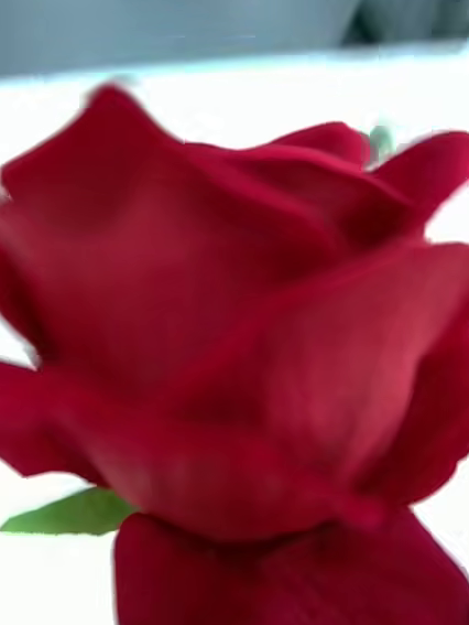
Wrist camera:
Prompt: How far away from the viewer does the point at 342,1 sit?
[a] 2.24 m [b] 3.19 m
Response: [a]

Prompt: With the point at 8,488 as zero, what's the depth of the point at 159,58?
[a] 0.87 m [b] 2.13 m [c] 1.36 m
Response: [c]

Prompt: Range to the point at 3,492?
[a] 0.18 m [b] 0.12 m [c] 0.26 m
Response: [c]

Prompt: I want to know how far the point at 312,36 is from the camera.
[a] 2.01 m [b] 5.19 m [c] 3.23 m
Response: [a]

